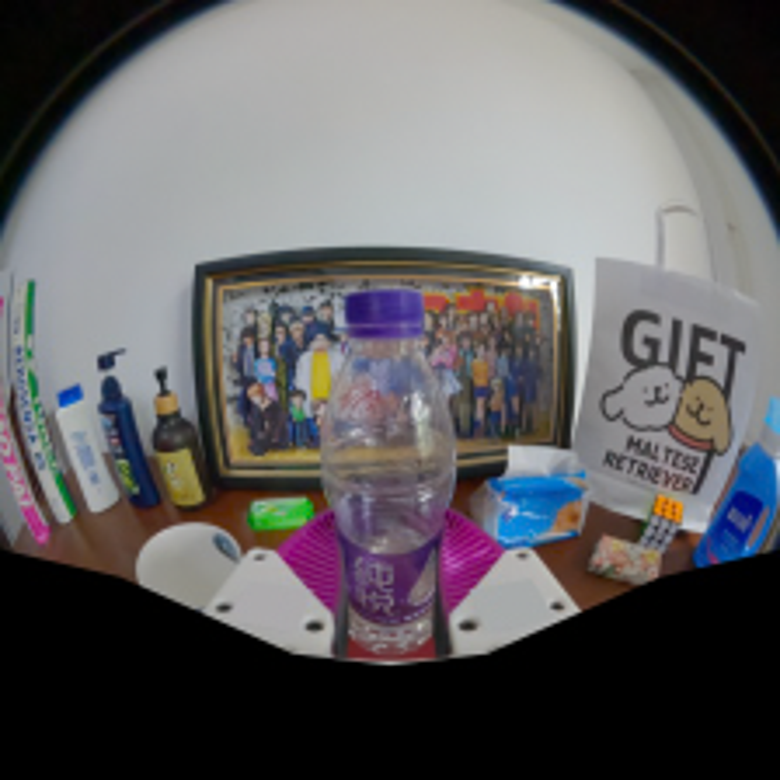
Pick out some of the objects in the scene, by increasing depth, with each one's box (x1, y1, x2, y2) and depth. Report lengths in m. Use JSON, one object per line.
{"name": "white cup", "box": [136, 522, 240, 609], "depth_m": 0.172}
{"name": "blue tissue pack", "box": [481, 470, 585, 547], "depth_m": 0.300}
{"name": "brown pump bottle", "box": [153, 369, 212, 508], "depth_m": 0.325}
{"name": "green packet", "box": [247, 498, 313, 529], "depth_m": 0.344}
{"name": "framed group photo", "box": [192, 247, 575, 488], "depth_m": 0.399}

